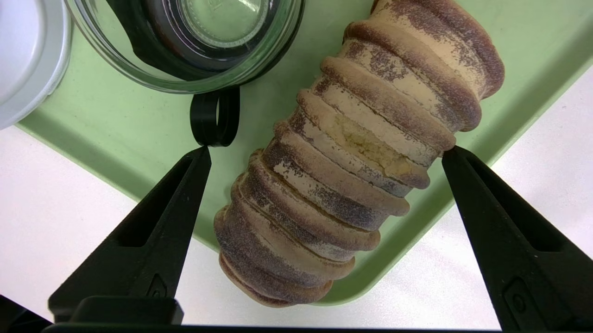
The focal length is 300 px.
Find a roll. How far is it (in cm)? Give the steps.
Position in the image: (352, 152)
Opposite edges: (296, 105), (407, 194)
Span in the image = sqrt((407 - 296)^2 + (194 - 105)^2) = 142 px
Actual span ≈ 5.7 cm
Depth = focal length * actual span / span in the image = 300 * 5.7 / 142 = 12.0 cm
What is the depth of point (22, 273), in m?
0.201
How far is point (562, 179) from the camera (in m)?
0.149
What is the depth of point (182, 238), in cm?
9.1
